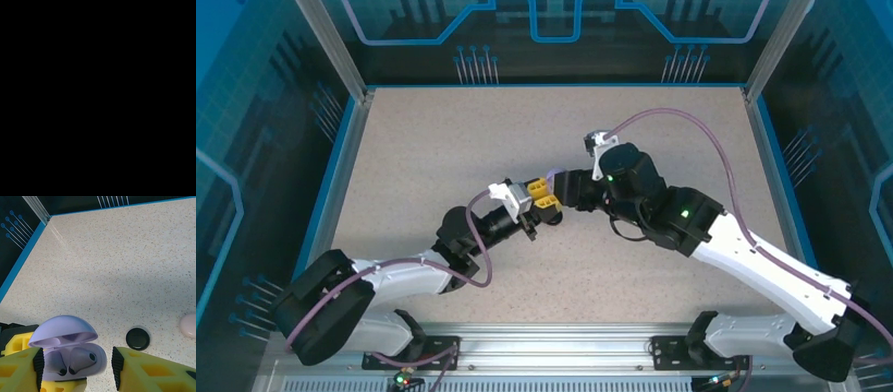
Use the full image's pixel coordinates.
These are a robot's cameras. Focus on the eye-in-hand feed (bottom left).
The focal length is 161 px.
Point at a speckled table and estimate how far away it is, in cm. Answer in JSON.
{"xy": [128, 265], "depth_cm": 45.5}
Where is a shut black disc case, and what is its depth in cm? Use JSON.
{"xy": [137, 339], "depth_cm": 33.8}
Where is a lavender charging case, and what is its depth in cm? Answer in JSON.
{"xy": [101, 361], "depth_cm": 10.2}
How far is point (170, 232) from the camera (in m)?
0.44
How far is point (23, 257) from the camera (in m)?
0.75
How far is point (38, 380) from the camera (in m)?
0.09
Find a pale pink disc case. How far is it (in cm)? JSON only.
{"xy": [192, 325], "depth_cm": 30.3}
